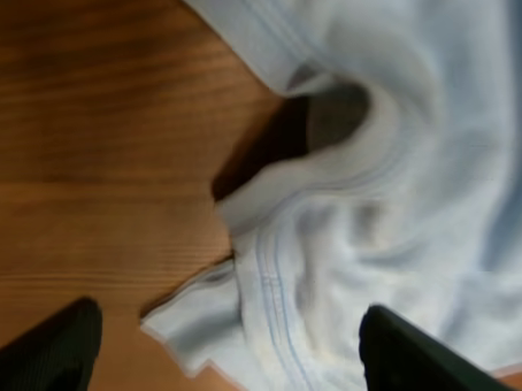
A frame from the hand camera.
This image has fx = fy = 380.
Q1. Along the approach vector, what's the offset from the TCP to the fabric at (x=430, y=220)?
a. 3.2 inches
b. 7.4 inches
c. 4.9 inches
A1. a.

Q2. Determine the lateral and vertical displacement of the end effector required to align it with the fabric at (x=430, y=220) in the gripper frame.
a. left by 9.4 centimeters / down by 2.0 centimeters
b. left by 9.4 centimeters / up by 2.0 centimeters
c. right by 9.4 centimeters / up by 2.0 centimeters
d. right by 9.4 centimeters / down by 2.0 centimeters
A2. d.

